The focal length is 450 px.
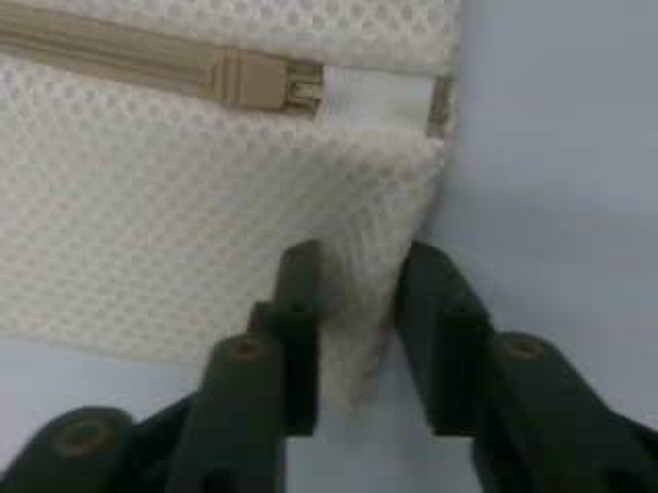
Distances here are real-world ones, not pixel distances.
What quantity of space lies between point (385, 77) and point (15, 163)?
9.5cm

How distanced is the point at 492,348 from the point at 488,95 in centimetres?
7.5

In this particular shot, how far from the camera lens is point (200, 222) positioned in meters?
0.108

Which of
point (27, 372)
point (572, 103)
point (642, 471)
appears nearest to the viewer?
point (642, 471)

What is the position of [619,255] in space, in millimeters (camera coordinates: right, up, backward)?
(79, -2, -123)

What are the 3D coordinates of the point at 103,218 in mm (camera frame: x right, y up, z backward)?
(-58, 7, -114)

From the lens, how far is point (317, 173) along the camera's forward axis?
9.5 centimetres

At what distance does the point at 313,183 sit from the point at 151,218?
4.4 cm

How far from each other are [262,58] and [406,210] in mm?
43

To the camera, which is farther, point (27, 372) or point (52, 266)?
point (27, 372)

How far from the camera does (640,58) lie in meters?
0.111

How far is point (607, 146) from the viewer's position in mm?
116

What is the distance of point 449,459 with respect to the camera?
143 millimetres

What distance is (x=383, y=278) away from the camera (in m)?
0.098

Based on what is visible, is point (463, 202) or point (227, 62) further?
point (463, 202)

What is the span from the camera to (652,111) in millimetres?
114

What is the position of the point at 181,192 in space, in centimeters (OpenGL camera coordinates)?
(-3.4, 1.3, -10.4)

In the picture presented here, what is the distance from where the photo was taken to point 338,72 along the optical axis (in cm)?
9.7

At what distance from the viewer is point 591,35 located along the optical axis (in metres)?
0.111

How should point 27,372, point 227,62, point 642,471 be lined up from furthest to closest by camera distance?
point 27,372
point 227,62
point 642,471

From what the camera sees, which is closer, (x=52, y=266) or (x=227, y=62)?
(x=227, y=62)

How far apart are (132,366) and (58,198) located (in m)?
0.056

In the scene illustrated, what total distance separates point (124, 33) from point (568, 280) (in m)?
0.128
